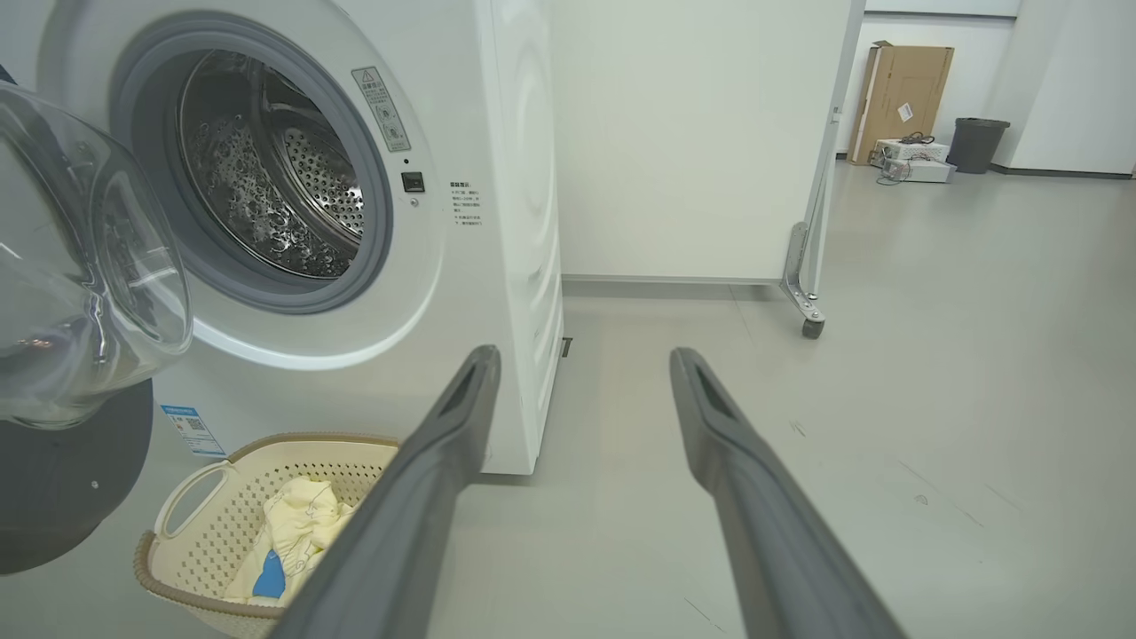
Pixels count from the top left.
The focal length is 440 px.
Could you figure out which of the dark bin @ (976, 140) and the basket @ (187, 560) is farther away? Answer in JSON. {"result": "dark bin"}
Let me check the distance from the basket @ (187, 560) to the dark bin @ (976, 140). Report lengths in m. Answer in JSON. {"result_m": 3.6}
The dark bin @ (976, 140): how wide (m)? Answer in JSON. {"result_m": 0.2}
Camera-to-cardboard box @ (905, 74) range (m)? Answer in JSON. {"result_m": 2.4}
